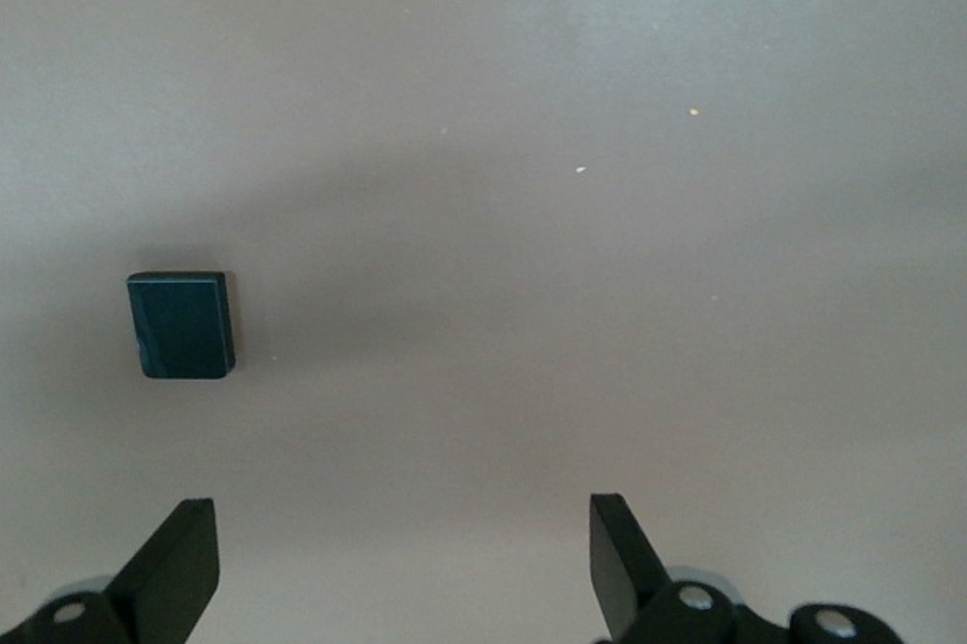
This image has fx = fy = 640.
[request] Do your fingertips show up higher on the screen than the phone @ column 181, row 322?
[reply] no
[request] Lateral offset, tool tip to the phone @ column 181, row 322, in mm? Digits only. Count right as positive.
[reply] -188
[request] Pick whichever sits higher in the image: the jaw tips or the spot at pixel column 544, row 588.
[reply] the jaw tips
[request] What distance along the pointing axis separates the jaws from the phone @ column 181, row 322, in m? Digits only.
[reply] 0.322
